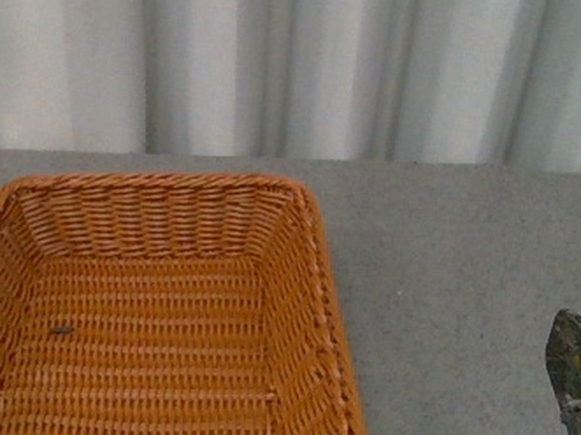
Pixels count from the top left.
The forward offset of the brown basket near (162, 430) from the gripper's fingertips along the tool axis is 20 centimeters.
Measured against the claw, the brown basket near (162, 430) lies left.
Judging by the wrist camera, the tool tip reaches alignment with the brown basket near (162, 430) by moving down.
